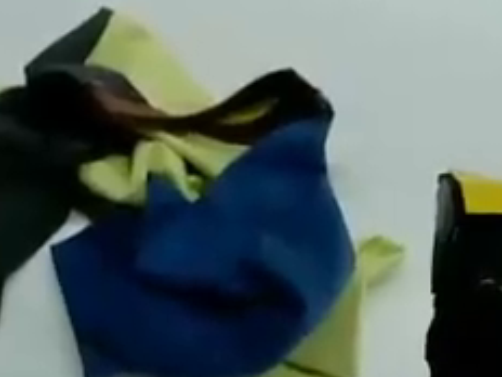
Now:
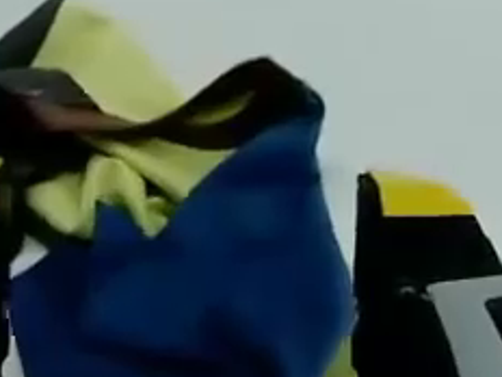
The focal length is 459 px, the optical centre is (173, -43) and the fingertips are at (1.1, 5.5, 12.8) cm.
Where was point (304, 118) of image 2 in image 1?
[315, 119]
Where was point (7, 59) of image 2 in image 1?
[67, 56]
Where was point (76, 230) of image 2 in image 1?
[127, 198]
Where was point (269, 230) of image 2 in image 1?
[287, 204]
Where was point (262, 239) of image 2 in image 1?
[282, 210]
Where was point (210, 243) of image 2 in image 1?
[240, 210]
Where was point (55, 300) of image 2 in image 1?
[103, 256]
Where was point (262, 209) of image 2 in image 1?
[281, 187]
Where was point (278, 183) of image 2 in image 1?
[293, 169]
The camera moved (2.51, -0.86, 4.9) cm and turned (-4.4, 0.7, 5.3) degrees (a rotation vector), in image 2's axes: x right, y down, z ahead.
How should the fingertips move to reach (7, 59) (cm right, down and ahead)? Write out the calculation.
In image 1: (67, 56)
Lens distortion: too large to triangulate
Depth ~ 26.8 cm
Right of the camera ~ -10.3 cm
Down from the camera ~ 6.3 cm
Offset = (right, down, depth) - fingertips = (-10.3, 6.3, 26.8) - (1.1, 5.5, 12.8) = (-11.4, 0.8, 14.0) cm
Is that point where the fingertips would close? no
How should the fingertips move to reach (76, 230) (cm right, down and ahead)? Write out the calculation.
In image 1: (127, 198)
Lens distortion: too large to triangulate
Depth ~ 17.2 cm
Right of the camera ~ -4.2 cm
Down from the camera ~ 11.9 cm
Offset = (right, down, depth) - fingertips = (-4.2, 11.9, 17.2) - (1.1, 5.5, 12.8) = (-5.3, 6.4, 4.4) cm
Is that point where the fingertips would close? no
